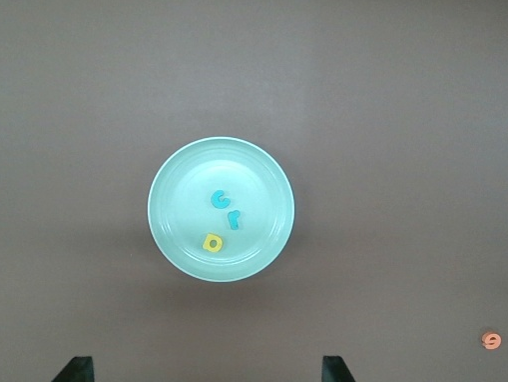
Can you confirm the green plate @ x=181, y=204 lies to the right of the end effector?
nope
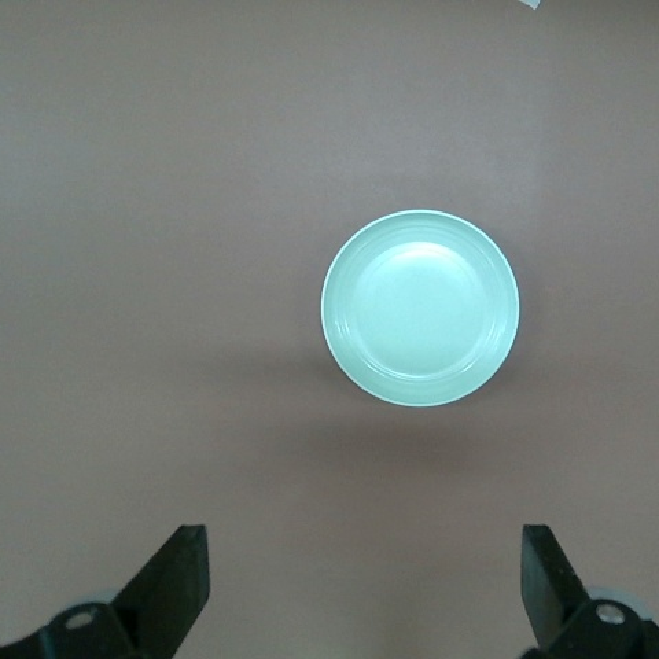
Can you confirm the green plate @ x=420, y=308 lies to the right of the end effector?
yep
